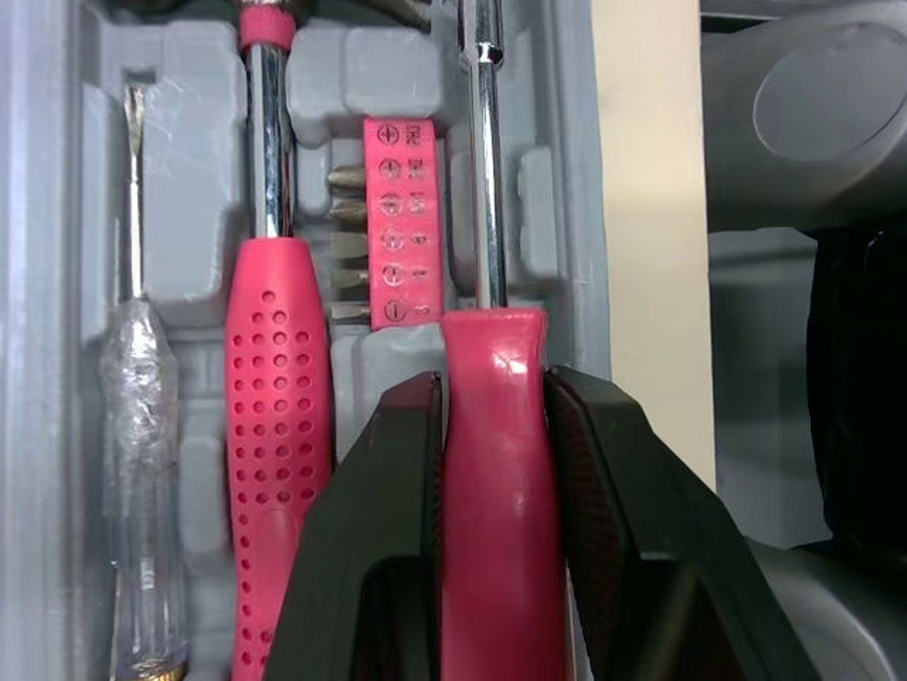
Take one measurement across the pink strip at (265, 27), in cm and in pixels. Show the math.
Real span ~ 1.2 cm
Edge pixels: (239, 27), (295, 29)
Span in the image = sqrt((295 - 239)**2 + (29 - 27)**2) = 56 px
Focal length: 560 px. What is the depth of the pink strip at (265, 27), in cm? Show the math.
Distance from the camera = focal length * real span / span in the image = 560 * 1.2 / 56 = 12.0 cm
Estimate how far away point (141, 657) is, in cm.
11.5
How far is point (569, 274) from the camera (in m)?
0.121
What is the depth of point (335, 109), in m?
0.122
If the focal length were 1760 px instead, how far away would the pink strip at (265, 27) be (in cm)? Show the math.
Distance from the camera = focal length * real span / span in the image = 1760 * 1.2 / 56 = 37.7 cm
